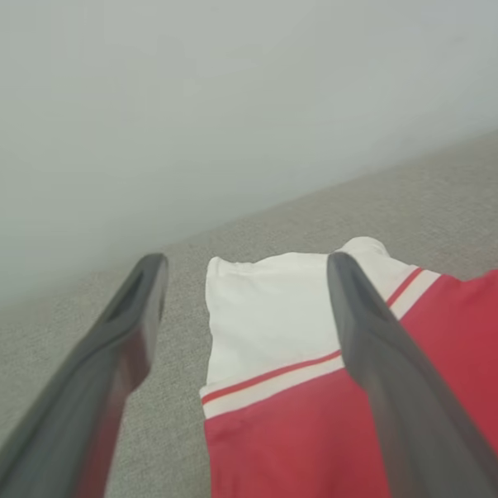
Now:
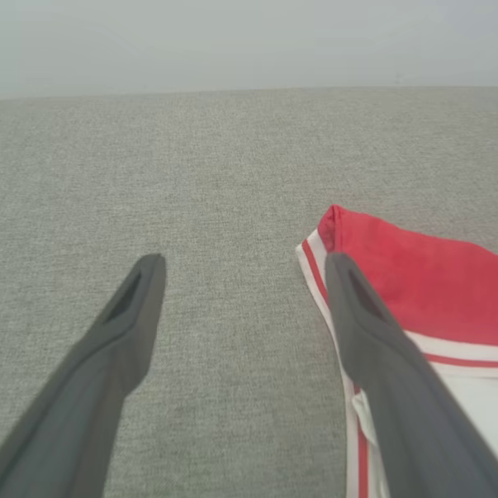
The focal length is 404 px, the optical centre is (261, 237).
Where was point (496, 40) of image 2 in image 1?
[371, 119]
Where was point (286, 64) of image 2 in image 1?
[172, 206]
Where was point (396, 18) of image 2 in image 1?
[267, 132]
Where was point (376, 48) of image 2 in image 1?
[258, 163]
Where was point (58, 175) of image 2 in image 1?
out of view
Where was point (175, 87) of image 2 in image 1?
[58, 266]
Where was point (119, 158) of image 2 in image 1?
out of view
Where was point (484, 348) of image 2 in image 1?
out of view
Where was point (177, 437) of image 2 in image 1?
out of view
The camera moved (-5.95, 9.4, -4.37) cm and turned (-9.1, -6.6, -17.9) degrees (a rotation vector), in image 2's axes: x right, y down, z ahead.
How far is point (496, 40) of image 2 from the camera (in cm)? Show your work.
In image 1: (371, 119)
Lens distortion: too large to triangulate
Estimated depth ≈ 56.1 cm
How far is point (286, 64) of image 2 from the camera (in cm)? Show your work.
In image 1: (172, 206)
Lens distortion: small
With the camera's turn undone = (172, 206) rotated by (9.1, 6.6, 17.9) degrees = (241, 123)
Disparity in y = 123 − 64 = 59 px
Pixels from centre = 123 − 237 = -114 px
Depth = (focal length × move down − pixels from centre × move ahead) ÷ disparity = (404 × 9.4 − (-114) × (-4.37)) ÷ 59 = (3797.6 − 498.18) ÷ 59 = 3299.42 ÷ 59 = 55.9 cm
